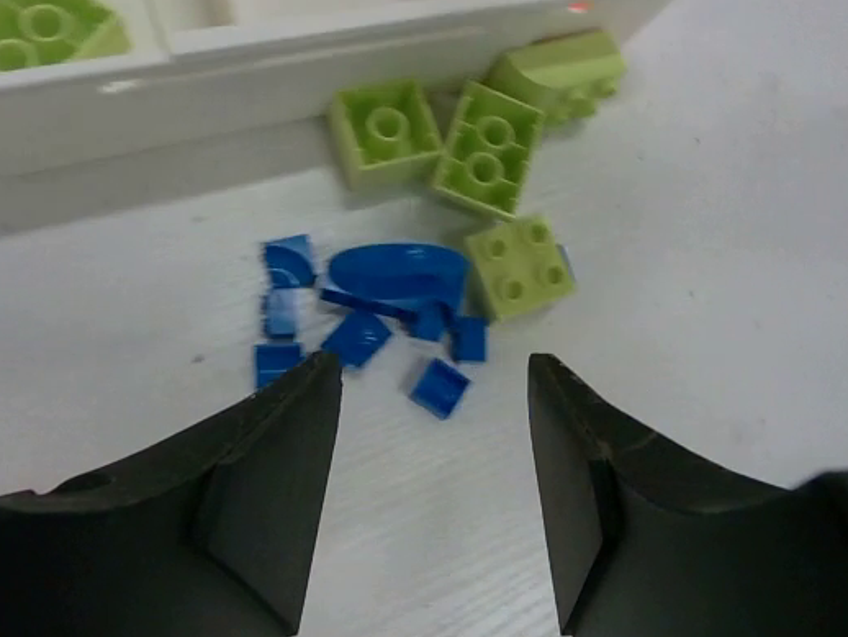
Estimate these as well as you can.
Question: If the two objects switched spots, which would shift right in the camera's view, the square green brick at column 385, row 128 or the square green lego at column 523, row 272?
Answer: the square green brick

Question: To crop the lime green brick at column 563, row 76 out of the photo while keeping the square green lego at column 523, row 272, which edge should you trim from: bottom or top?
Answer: top

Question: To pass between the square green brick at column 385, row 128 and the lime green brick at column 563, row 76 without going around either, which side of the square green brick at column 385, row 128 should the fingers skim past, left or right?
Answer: right

